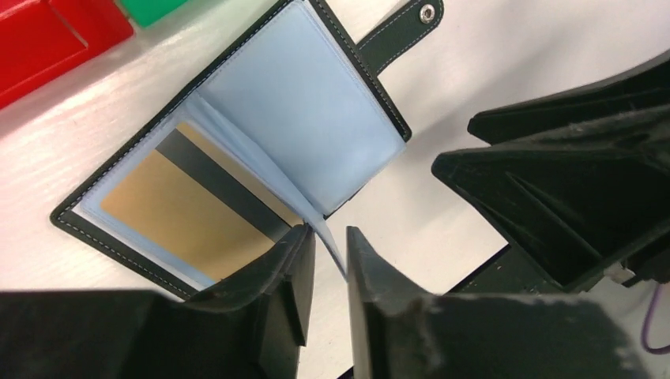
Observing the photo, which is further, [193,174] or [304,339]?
[193,174]

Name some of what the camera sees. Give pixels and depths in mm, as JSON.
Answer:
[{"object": "orange-gold credit card", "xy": [178, 213], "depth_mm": 163}]

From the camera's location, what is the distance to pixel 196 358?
3.9 cm

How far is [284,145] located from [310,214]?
0.135ft

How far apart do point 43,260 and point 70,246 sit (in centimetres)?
1.2

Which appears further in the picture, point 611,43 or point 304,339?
point 611,43

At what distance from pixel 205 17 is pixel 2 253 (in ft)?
0.432

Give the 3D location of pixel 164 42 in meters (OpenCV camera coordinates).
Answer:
(-0.075, -0.065, 0.146)

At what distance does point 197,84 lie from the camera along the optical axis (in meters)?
0.153

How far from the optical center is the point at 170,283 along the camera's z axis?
17.5 centimetres

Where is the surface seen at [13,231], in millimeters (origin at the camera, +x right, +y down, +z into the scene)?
(-136, 16, 142)

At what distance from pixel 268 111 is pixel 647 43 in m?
0.348

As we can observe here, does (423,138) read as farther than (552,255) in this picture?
Yes

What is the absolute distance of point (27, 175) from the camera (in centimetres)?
13.8

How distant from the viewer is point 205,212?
0.550ft

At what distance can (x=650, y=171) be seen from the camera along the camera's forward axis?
116 mm

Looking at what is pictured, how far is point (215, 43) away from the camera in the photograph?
15.5cm

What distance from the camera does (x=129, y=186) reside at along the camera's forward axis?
0.152m
